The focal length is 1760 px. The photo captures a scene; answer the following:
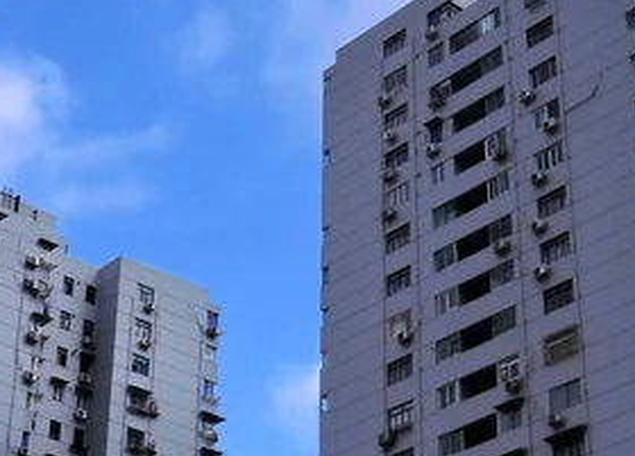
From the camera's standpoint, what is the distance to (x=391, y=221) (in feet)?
234

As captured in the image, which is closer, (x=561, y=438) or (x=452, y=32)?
(x=561, y=438)

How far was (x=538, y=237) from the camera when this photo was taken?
6446cm

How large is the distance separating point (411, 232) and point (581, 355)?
38.0ft

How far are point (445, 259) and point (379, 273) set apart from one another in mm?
3529

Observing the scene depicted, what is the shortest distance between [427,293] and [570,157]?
25.5 ft

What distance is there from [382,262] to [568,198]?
9.53 meters

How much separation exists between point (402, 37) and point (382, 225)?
28.9 feet

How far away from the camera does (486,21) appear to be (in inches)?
2813

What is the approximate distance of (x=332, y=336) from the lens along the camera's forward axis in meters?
71.4

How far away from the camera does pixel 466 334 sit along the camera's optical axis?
65729 mm

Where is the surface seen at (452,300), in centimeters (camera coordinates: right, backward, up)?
(509, -6683, -274)

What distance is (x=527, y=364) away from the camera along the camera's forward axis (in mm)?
62240

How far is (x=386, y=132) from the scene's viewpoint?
241ft

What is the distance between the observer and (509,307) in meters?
64.2

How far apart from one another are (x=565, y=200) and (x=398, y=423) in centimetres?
1046

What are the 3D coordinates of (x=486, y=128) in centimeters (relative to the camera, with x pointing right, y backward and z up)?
(659, -6905, 390)

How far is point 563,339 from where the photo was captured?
6155 centimetres

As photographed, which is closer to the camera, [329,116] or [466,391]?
[466,391]

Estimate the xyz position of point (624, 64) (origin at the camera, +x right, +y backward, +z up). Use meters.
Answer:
(11.23, -64.88, 5.98)

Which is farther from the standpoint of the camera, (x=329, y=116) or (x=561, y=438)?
(x=329, y=116)
